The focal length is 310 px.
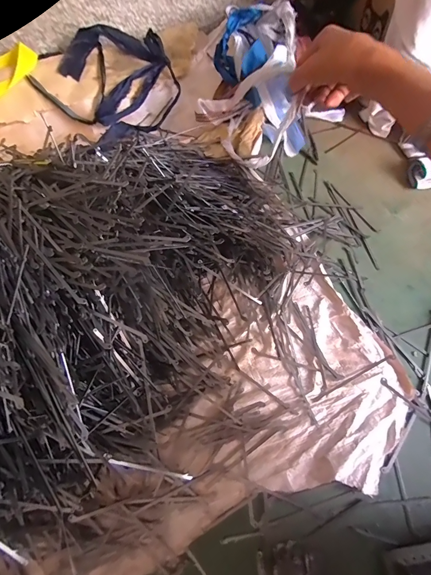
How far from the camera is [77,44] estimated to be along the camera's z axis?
574mm

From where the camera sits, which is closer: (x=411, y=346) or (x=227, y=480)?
(x=227, y=480)

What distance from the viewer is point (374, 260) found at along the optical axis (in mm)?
448

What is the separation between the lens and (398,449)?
34.4cm

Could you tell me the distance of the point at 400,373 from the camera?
372 mm

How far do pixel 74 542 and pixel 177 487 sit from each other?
0.114 meters

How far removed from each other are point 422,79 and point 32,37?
2.332ft

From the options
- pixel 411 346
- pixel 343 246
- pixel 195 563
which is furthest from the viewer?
pixel 343 246

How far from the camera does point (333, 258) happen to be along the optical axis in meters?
0.447

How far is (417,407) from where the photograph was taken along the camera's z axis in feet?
1.175

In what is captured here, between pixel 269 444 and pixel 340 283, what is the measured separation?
231mm

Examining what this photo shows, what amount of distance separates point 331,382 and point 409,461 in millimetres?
112

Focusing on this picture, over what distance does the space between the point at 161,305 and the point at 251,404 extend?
0.163m

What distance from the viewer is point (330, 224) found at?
47.0cm

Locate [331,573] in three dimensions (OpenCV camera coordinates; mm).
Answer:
(115, 283, 305)

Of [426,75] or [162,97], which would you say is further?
[162,97]

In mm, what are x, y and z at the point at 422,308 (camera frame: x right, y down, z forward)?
(279, 28, 414)

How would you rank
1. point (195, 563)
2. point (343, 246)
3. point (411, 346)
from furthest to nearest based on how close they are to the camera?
1. point (343, 246)
2. point (411, 346)
3. point (195, 563)

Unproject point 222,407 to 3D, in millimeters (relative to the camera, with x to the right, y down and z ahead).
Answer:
(8, 142, 364)

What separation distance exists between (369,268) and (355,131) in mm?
267

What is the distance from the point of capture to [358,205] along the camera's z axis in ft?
1.588

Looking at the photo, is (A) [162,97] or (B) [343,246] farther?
(A) [162,97]

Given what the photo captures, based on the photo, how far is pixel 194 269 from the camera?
42.0 cm
